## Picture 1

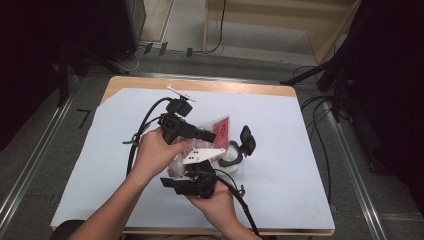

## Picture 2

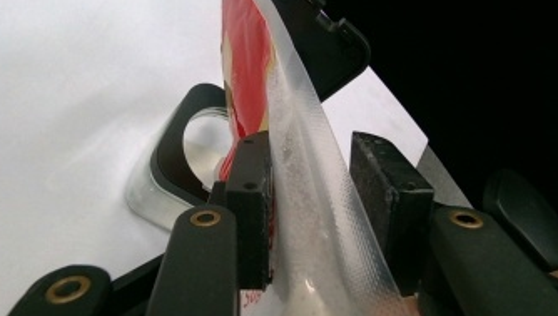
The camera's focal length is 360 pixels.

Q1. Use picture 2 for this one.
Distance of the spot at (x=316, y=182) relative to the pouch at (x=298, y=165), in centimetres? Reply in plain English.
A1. The straight-line distance between the pouch at (x=298, y=165) and the spot at (x=316, y=182) is 0.7cm.

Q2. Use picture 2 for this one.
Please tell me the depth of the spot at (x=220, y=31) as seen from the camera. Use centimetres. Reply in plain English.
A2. The spot at (x=220, y=31) lies at roughly 35.6cm from the camera.

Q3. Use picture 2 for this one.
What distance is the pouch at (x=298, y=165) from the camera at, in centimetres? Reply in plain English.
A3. The z-distance from the camera to the pouch at (x=298, y=165) is 9.3cm.

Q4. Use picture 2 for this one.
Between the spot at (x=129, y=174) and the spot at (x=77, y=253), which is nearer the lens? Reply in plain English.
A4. In the comparison between the spot at (x=77, y=253) and the spot at (x=129, y=174), the closer to the camera is the spot at (x=77, y=253).

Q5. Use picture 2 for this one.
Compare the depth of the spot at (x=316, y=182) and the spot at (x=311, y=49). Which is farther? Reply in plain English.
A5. Of the spot at (x=316, y=182) and the spot at (x=311, y=49), the one sitting further away is the spot at (x=311, y=49).

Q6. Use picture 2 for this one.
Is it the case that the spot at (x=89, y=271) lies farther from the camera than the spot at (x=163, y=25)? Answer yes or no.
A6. No.

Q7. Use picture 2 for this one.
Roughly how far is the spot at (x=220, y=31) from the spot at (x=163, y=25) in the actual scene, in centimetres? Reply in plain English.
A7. The straight-line distance between the spot at (x=220, y=31) and the spot at (x=163, y=25) is 5.7cm.

